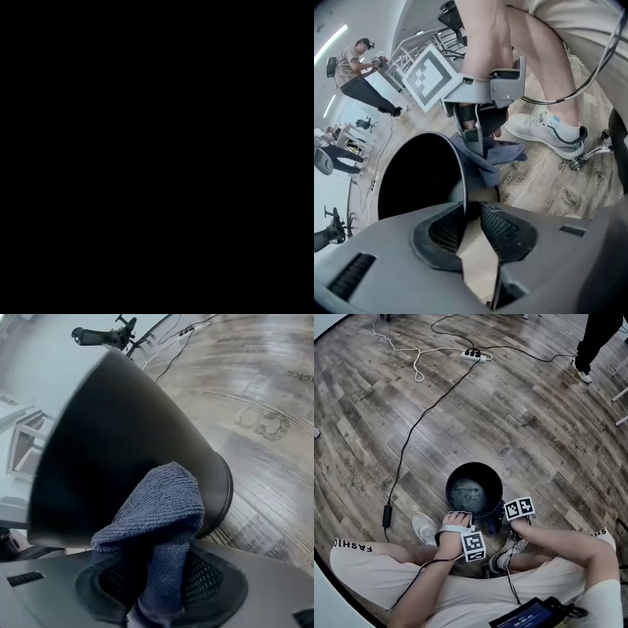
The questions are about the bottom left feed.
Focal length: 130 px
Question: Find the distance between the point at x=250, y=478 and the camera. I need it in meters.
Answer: It's 0.194m away.

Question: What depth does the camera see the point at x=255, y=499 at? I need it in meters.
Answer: Maybe 0.178m.

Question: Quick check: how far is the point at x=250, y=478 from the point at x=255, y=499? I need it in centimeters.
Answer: My estimate is 3.9cm.

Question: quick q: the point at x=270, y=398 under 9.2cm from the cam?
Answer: no

